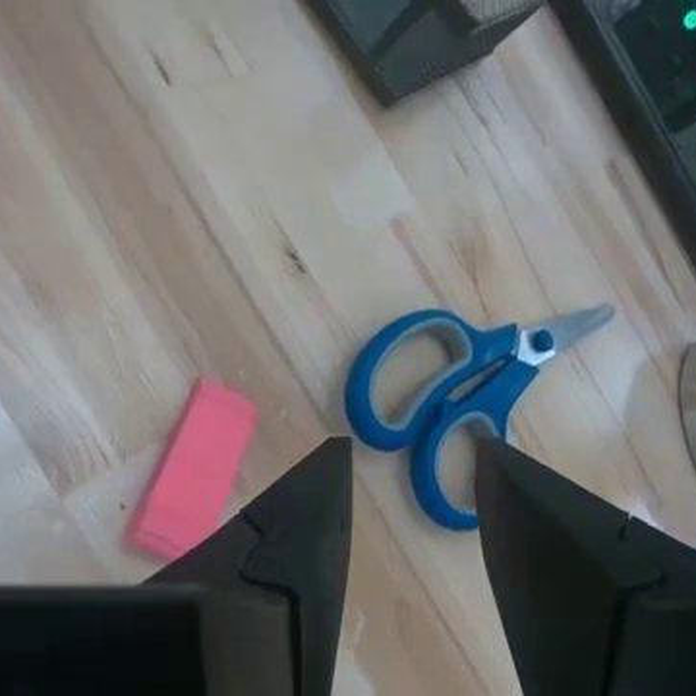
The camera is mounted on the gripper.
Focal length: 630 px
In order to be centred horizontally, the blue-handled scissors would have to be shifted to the left.
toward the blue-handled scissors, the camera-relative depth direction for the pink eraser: farther
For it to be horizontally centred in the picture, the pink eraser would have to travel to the right.
